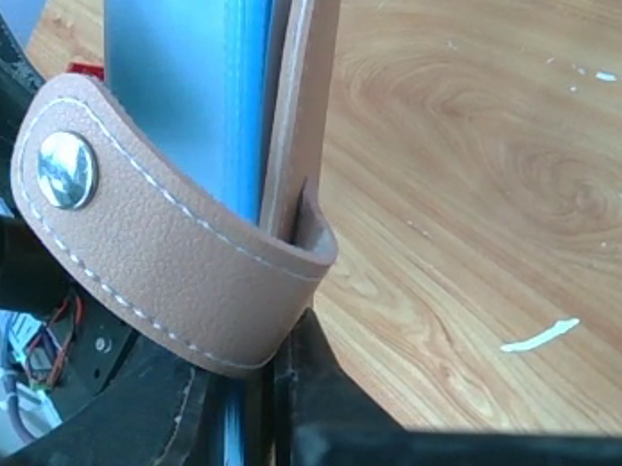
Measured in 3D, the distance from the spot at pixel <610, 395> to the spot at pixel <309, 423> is 226 millimeters.
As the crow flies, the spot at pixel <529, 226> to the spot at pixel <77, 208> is 253 millimeters.
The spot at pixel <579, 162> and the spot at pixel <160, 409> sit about 252 millimeters from each other.
